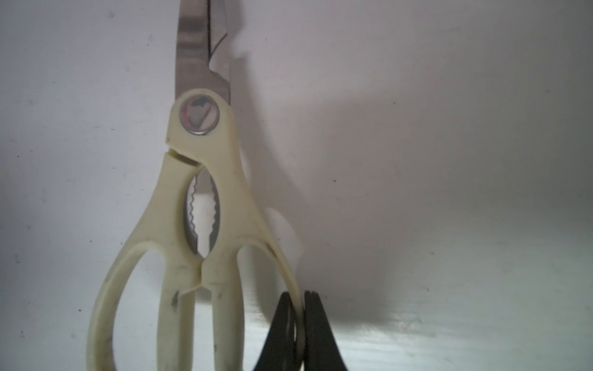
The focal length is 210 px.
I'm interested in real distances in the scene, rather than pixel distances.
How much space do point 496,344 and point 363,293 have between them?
0.184ft

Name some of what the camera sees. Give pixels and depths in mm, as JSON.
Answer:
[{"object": "cream-handled kitchen scissors", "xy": [221, 167], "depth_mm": 78}]

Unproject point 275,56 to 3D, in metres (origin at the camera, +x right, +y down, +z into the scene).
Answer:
(-0.009, -0.053, 0.092)

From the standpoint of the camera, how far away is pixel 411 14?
0.279 ft

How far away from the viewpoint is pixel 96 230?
0.113m

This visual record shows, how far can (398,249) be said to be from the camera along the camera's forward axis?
0.091 m

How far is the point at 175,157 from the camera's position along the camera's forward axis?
0.081 metres

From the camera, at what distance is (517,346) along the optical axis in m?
0.085

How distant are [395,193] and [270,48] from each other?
8.1 cm

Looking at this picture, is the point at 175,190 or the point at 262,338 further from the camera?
the point at 262,338

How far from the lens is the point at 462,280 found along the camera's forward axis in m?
0.087

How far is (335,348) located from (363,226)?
0.147ft

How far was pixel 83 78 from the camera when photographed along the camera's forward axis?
4.34 inches

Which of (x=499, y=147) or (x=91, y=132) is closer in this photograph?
(x=499, y=147)

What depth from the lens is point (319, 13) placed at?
8.9cm

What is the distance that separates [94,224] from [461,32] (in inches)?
7.65

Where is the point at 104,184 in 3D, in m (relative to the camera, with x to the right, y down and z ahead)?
(-0.102, 0.000, 0.111)
